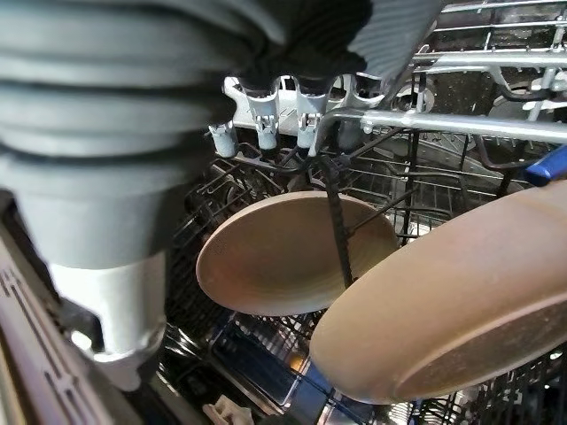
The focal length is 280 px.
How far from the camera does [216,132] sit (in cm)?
19.2

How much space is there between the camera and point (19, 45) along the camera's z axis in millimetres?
39

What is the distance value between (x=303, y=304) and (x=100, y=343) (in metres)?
0.286

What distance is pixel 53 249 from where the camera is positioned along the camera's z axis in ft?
0.203

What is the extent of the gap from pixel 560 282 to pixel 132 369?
0.152 metres

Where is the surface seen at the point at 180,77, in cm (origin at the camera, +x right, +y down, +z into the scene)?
(-1.6, -2.6, 4.9)

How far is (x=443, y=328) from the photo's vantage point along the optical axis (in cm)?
10.8

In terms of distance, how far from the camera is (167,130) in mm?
53

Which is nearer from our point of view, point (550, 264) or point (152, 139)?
point (152, 139)

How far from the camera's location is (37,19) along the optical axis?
0.121 feet

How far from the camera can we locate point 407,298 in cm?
11.3

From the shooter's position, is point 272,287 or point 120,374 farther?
point 272,287

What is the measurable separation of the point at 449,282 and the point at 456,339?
0.075 ft

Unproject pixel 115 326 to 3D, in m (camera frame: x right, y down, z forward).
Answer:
(-0.043, 0.028, 0.078)

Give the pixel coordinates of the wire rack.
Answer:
(444,125)

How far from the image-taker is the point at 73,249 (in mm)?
62

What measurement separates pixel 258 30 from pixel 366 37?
38 mm

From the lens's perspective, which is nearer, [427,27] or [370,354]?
[427,27]
